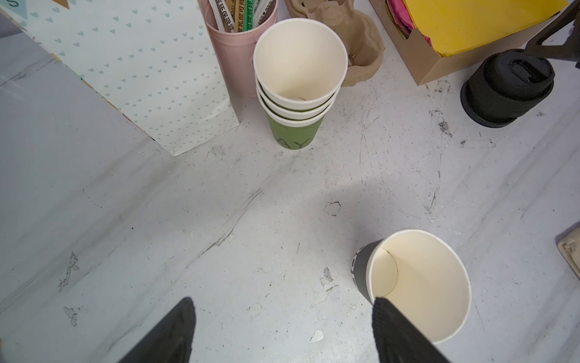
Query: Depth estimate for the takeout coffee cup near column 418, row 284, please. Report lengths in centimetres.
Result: 25.5 cm.
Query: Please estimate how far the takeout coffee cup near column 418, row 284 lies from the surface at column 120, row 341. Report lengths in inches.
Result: 14.7 in.
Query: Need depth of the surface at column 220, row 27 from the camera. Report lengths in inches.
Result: 11.7 in.
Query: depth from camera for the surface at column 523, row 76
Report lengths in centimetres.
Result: 31.0 cm.
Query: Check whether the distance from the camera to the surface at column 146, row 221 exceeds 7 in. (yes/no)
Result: Yes.
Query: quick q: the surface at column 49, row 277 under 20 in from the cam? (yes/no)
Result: Yes.
